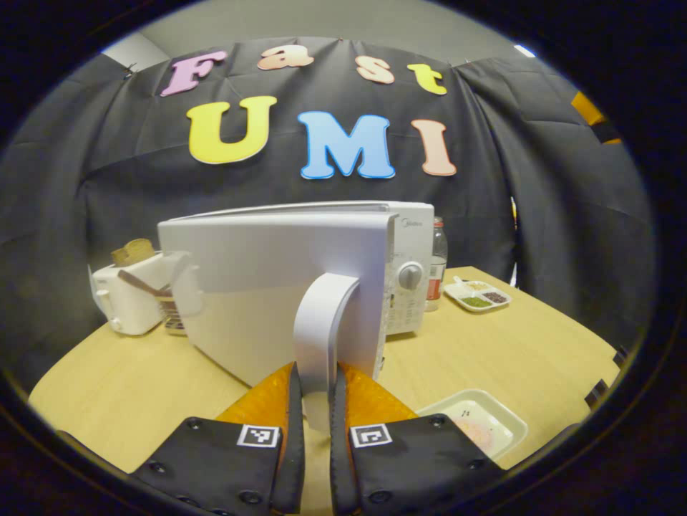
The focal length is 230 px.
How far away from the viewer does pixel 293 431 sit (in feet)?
0.22

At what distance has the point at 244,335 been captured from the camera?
0.20m

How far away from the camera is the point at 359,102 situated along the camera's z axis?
0.76 m

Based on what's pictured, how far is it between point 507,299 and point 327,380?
61.2cm

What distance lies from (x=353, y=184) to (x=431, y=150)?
1.376ft

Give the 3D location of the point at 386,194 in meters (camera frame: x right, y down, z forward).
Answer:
(0.169, -0.271, 0.829)

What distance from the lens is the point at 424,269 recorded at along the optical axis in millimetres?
371

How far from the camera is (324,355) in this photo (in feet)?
0.35

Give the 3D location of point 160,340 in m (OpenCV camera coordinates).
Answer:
(-0.397, 0.209, 0.354)

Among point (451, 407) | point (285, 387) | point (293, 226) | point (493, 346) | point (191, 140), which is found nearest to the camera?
point (285, 387)

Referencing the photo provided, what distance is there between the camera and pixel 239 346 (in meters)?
0.21

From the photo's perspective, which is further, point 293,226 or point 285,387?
point 293,226

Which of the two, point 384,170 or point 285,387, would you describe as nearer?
point 285,387

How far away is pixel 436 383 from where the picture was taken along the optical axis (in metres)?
0.28

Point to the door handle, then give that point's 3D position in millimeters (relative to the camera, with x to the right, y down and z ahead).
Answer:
(322,315), at (-10, 32, 108)

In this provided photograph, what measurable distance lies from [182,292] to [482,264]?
1.11 meters

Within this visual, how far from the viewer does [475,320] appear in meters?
0.45

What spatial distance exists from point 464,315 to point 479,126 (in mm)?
1115
